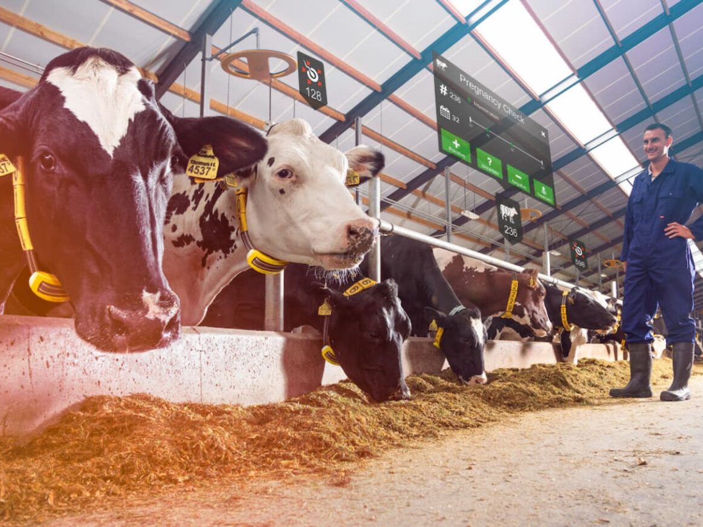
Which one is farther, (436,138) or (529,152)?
(436,138)

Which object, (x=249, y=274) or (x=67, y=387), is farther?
(x=249, y=274)

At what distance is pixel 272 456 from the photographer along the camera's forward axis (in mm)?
1729

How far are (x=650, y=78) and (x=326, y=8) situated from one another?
8.31m

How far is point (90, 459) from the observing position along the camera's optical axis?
1.51 m

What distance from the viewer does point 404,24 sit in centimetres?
942

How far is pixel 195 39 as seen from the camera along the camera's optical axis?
8211 mm

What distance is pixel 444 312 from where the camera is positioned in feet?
15.5

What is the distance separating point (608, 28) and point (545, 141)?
7.99 ft

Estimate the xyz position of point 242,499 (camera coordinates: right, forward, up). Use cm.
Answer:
(-25, 130, -54)

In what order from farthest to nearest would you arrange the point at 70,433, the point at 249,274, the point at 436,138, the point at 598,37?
the point at 436,138 → the point at 598,37 → the point at 249,274 → the point at 70,433

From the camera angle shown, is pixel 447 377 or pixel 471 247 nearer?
pixel 447 377

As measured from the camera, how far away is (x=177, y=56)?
8.43m

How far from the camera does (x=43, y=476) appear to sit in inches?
53.9

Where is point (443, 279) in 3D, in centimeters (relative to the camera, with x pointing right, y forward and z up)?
(84, 508, -14)

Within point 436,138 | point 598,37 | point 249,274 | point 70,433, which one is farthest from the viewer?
point 436,138

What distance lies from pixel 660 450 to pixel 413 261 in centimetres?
362

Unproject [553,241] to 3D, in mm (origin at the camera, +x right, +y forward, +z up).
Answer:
(7851, 21294, 852)

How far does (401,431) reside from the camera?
7.18 ft

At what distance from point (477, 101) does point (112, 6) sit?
507 centimetres

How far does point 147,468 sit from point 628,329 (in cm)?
341

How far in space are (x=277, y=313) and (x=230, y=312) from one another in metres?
0.44

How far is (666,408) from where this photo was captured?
2992mm
